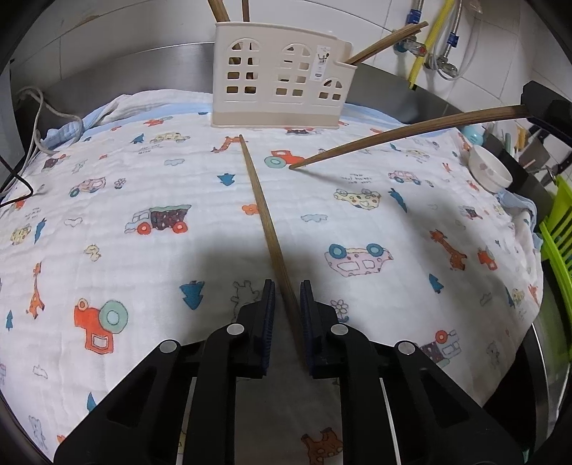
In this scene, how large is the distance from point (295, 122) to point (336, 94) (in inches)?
2.89

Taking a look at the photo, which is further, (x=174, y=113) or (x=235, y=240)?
(x=174, y=113)

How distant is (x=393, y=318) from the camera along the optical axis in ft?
0.413

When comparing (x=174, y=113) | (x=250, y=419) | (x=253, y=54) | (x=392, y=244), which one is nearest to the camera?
(x=250, y=419)

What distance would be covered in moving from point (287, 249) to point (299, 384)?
0.283 ft

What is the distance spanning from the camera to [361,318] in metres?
0.124

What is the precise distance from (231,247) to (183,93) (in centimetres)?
30.6

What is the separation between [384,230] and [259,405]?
0.528ft

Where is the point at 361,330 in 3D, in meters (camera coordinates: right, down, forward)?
(0.044, 0.060, 0.119)

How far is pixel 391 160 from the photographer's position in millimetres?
275

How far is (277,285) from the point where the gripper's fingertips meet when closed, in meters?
0.006

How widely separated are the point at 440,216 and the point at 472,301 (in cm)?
10.9

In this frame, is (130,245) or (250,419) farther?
(130,245)

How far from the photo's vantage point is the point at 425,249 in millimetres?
173

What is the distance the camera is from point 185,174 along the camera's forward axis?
0.594 feet

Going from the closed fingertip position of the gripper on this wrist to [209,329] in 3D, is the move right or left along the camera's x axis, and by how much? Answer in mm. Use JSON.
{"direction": "left", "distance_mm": 42}

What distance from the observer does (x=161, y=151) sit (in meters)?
0.200

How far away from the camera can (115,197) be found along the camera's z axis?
14.9 cm

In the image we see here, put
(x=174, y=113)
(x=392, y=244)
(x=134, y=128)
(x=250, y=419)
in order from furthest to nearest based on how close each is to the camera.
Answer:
(x=174, y=113)
(x=134, y=128)
(x=392, y=244)
(x=250, y=419)

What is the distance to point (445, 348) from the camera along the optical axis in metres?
0.112

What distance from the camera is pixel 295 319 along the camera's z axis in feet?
0.386

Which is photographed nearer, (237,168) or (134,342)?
(134,342)

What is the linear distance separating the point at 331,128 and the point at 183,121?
0.217m

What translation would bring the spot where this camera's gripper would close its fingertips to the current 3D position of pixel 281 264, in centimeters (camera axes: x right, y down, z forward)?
(-0.4, -1.4, 1.0)

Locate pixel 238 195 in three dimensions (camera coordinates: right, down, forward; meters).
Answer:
(-0.041, -0.029, 0.174)

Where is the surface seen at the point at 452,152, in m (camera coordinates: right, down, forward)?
(0.400, -0.192, 0.402)

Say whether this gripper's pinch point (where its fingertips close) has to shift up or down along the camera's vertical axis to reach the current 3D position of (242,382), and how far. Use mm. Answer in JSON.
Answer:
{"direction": "down", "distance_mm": 41}
